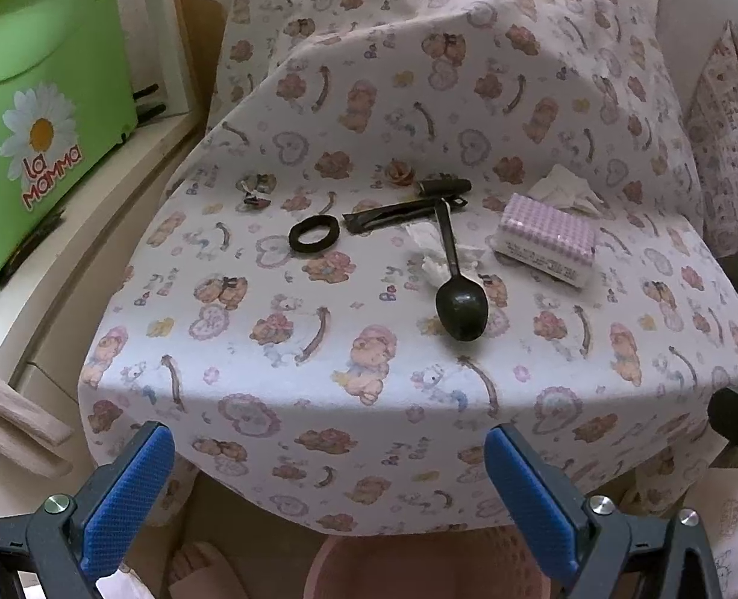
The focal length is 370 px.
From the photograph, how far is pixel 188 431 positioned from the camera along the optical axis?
19.4cm

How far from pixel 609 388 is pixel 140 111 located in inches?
24.66

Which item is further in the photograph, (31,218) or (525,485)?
(31,218)

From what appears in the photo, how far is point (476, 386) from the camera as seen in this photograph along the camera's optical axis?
184mm

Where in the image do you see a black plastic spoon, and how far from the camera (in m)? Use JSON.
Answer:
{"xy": [457, 284], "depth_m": 0.205}

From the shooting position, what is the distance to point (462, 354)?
0.647 feet

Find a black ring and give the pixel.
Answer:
[312,234]

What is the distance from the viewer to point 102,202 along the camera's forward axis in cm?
28.7

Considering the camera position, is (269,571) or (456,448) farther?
(269,571)

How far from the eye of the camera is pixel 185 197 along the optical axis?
29.9 cm

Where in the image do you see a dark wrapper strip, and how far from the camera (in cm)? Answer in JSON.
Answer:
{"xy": [390, 215], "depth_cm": 27.6}

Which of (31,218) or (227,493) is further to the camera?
(227,493)

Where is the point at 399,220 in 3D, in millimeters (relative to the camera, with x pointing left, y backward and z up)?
(-24, -278, 60)

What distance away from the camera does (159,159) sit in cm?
38.0

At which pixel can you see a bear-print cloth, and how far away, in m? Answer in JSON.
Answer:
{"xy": [329, 350], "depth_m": 0.198}

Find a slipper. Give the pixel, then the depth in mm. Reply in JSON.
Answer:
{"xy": [211, 590], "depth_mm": 350}

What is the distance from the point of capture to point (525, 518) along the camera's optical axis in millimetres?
75

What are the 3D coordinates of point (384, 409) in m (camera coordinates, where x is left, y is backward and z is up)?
(-0.008, -0.178, -0.054)

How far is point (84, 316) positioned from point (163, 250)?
0.383ft

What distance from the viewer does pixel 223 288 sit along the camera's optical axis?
23.0 cm

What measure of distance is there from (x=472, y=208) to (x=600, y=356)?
15.7 cm

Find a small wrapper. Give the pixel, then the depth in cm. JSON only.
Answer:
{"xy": [255, 189], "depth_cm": 31.2}

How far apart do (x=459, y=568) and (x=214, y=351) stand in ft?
1.565
